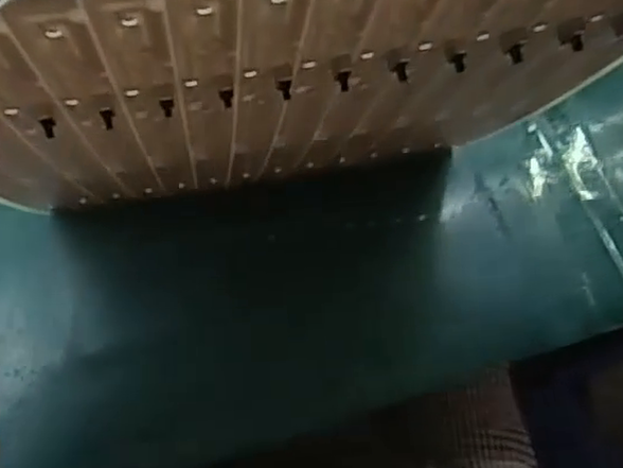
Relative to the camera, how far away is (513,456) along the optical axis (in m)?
0.523

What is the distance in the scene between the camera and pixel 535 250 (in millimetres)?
426

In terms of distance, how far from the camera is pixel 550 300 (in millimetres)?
417

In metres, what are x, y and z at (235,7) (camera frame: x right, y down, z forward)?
(-0.018, -0.052, 0.160)

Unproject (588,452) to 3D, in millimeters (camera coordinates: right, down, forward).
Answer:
(323, 258, 877)

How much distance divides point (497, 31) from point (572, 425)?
778 mm

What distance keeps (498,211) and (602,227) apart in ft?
0.197

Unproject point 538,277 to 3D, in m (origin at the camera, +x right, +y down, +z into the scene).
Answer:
(0.129, 0.025, 0.421)

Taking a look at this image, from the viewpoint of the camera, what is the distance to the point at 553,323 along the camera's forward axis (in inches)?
16.27

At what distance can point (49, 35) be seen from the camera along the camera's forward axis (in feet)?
0.502

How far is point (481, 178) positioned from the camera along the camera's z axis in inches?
17.01

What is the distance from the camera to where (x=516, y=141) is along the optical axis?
444 mm

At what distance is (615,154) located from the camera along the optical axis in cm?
45.3

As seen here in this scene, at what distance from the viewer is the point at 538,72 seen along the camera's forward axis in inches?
10.39
